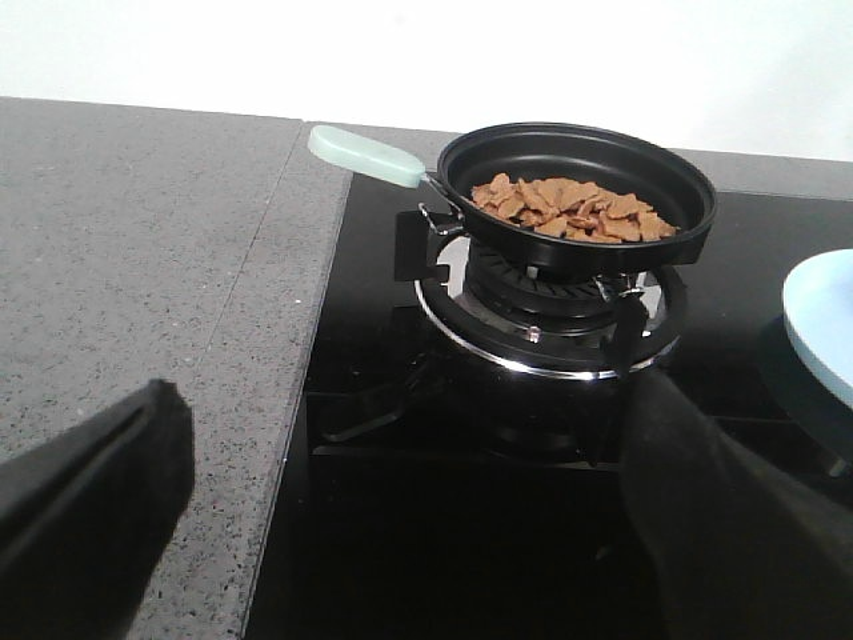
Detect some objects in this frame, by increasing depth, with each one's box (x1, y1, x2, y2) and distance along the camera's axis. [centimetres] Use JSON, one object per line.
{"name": "black gas stove", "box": [247, 176, 853, 639], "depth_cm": 31.8}
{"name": "brown food piece", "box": [534, 216, 566, 237], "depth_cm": 37.2}
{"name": "brown food piece", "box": [600, 212, 641, 241], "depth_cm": 37.3}
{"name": "brown food piece", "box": [637, 212, 677, 241], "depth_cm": 37.4}
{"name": "brown food piece", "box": [561, 215, 598, 229], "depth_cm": 37.5}
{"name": "brown food piece", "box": [516, 209, 545, 227], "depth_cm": 37.9}
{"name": "brown food piece", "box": [606, 193, 652, 219], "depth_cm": 38.0}
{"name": "brown food piece", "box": [496, 193, 524, 220], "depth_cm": 38.2}
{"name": "brown food piece", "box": [517, 179, 560, 217], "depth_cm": 38.2}
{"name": "brown food piece", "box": [558, 181, 601, 211], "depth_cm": 38.3}
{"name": "brown food piece", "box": [489, 173, 513, 193], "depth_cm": 39.5}
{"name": "brown food piece", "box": [536, 179, 576, 209], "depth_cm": 39.6}
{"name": "brown food piece", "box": [472, 184, 492, 208], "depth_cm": 39.9}
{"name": "black frying pan", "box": [309, 123, 716, 276], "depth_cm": 41.2}
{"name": "white plate", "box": [782, 249, 853, 408], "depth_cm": 44.1}

